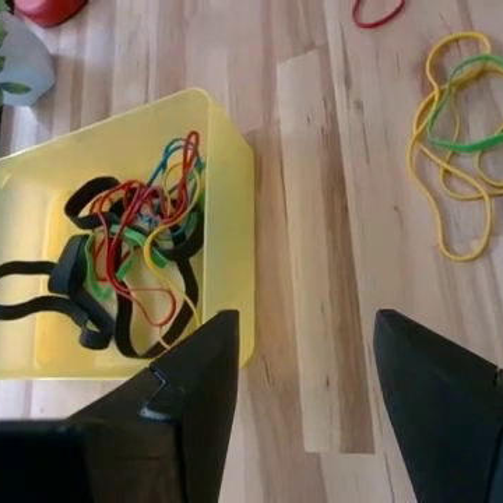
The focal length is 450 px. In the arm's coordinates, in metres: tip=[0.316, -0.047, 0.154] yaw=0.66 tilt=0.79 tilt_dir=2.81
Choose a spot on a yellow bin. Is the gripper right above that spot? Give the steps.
Yellow bin: at (27, 348)
Going straight down, the gripper lands at: (439, 364)
Offset right in the picture: about -0.351 m
Offset up in the picture: about 0.023 m
Picture right, in the arm's axes = (cos(yaw), sin(yaw)) = (cos(0.66), sin(0.66)) = (0.790, 0.613)
Picture up, in the arm's axes = (-sin(yaw), cos(yaw)) = (-0.613, 0.790)
Move = offset right * picture right + offset up * picture up = -0.351 * (0.790, 0.613) + 0.023 * (-0.613, 0.790) = (-0.291, -0.197) m
New position = tip + move = (0.316, -0.047) + (-0.291, -0.197) = (0.025, -0.244) m
Distance to move = sqrt((-0.291)^2 + (-0.197)^2) = 0.351 m
Lined up (within 0.02 m)? 0.351 >= 0.02, so no
